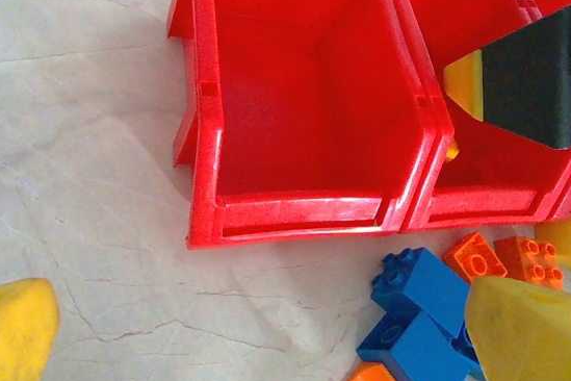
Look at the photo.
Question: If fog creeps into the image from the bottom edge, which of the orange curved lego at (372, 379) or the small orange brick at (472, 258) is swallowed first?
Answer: The orange curved lego.

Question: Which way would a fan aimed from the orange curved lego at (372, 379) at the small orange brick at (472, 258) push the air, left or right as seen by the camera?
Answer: Right.

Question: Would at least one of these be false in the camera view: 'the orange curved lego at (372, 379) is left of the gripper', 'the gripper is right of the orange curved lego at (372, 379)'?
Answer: Yes.

